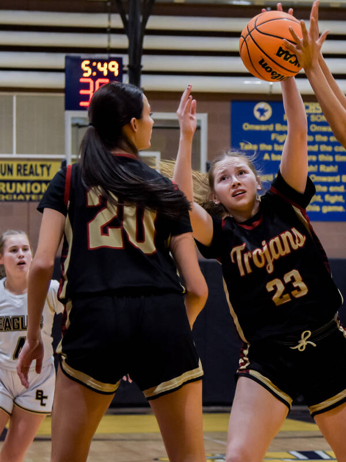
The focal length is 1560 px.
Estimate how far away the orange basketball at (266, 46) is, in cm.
695.3
